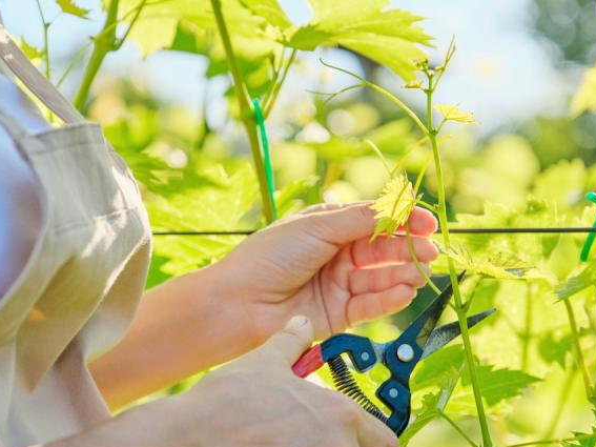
teleop here, will the coiled metal spring @ (353, 388) fit between the pads at 3 centimetres open?
Answer: yes
which is bigger between the coiled metal spring @ (353, 388) and the green plastic tie @ (266, 157)
Answer: the green plastic tie
Report the point-to-point distance between the green plastic tie @ (266, 157) and the coiled metal spring @ (353, 388). Answer in cm. No need to be exact. Don't use digits.
Answer: twenty-eight centimetres
When you look at this photo, can you tell me which of the two, the green plastic tie @ (266, 157) or the coiled metal spring @ (353, 388), is positioned farther away from the camera that took it?
Answer: the green plastic tie
